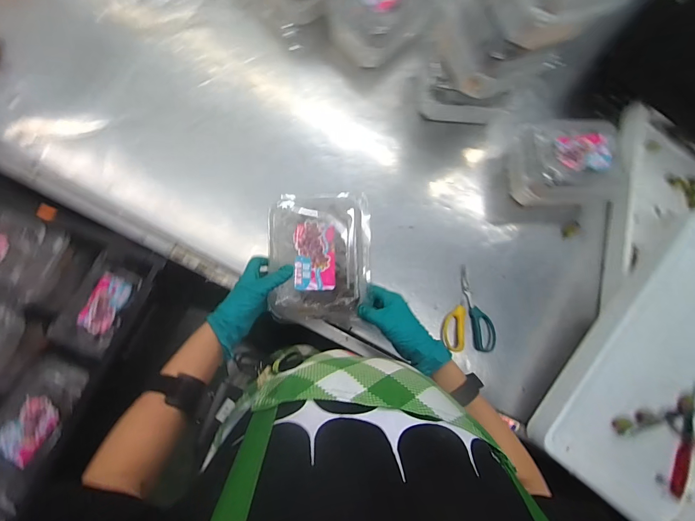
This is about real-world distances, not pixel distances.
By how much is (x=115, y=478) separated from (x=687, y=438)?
32.71 inches

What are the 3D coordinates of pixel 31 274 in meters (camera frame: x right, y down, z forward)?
(-0.527, 0.023, 0.608)

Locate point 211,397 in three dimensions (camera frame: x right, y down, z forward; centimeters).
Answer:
(-16.1, 16.2, 43.1)

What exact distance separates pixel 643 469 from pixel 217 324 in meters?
0.716

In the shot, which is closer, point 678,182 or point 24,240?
point 24,240

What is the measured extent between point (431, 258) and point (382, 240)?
0.095m

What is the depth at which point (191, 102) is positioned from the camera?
2.211ft

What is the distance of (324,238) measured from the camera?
0.499 metres

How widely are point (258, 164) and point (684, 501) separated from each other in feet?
2.977

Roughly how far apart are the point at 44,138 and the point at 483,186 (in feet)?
2.600

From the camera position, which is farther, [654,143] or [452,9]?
[654,143]

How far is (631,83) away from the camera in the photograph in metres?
0.766

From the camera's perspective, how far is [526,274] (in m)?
0.703

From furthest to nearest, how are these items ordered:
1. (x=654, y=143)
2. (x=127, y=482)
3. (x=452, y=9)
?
(x=654, y=143)
(x=452, y=9)
(x=127, y=482)

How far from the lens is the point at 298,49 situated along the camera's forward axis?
728 mm

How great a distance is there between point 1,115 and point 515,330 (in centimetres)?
96.3

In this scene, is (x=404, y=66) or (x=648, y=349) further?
(x=404, y=66)

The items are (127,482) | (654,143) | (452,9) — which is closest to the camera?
(127,482)

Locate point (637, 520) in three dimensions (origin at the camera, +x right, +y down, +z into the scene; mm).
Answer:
(458, 411, 574)

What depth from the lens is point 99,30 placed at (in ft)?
2.182

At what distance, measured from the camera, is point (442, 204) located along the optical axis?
0.679 metres

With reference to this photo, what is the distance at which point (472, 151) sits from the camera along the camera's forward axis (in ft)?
2.437

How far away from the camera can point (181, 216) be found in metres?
0.630
